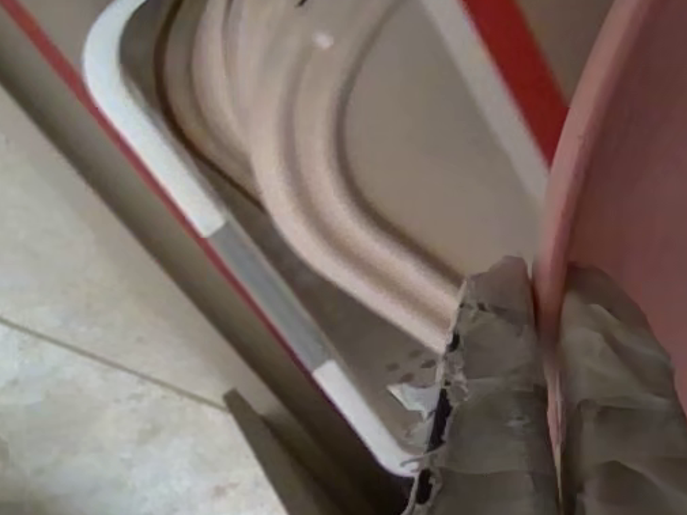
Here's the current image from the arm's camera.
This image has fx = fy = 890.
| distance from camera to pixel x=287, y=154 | 0.259 m |
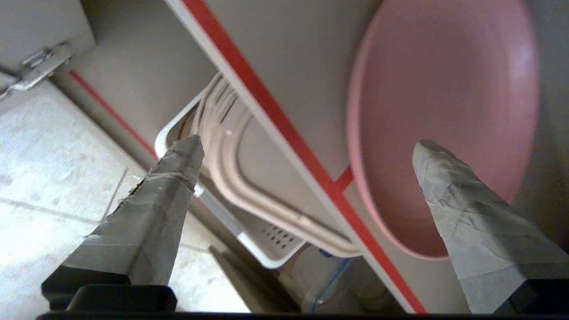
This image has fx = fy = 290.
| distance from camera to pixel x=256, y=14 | 0.144 m |
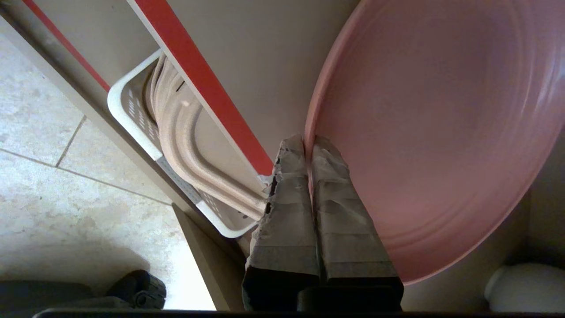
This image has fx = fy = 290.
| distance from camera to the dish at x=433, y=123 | 0.182 m |
